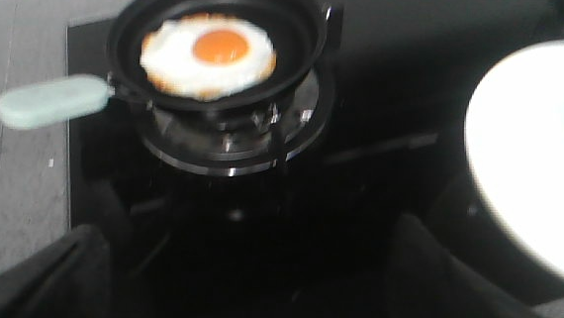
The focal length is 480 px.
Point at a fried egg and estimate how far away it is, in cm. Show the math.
Location: (202, 56)
Endpoints: (140, 62), (274, 52)
Size in pixels = √((274 - 140)² + (62 - 52)²) = 134 px
Real size ≈ 10.1 cm
Distance from the camera = focal length · real size / size in pixels = 480 · 10.1 / 134 = 36.2 cm
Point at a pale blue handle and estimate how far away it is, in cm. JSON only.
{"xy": [35, 106], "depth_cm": 28.5}
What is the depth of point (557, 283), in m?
0.312
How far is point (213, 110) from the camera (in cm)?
31.0
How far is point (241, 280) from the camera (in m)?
0.327
